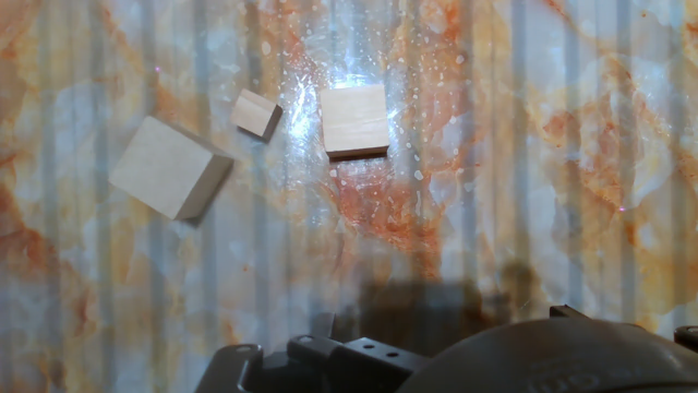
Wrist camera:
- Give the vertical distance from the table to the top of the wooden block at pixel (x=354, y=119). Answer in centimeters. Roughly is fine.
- 5 centimetres
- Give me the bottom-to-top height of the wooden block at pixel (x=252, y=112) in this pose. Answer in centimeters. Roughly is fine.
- 3 centimetres
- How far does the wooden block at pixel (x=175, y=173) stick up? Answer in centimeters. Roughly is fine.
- 6 centimetres
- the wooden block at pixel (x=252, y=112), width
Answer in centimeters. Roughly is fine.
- 3 centimetres
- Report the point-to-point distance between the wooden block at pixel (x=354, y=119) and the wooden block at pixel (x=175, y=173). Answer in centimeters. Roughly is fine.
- 14 centimetres
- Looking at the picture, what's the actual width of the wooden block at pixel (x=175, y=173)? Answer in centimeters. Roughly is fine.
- 8 centimetres
